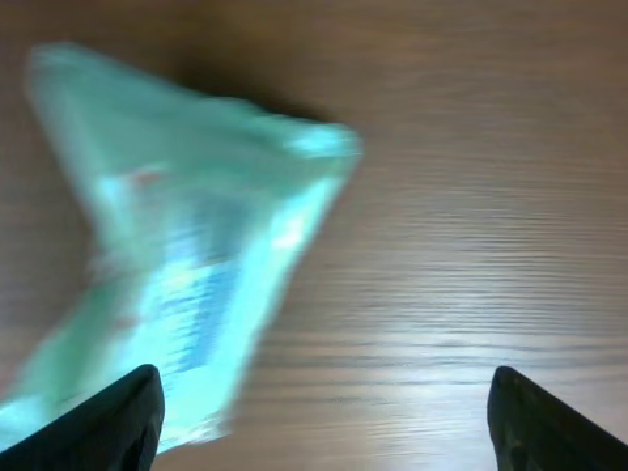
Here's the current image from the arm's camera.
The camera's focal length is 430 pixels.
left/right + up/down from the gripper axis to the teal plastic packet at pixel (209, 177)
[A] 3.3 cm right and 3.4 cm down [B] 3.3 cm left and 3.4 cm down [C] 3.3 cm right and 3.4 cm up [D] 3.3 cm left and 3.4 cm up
[D] 3.3 cm left and 3.4 cm up
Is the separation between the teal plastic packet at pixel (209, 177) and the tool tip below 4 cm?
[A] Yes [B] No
[B] No
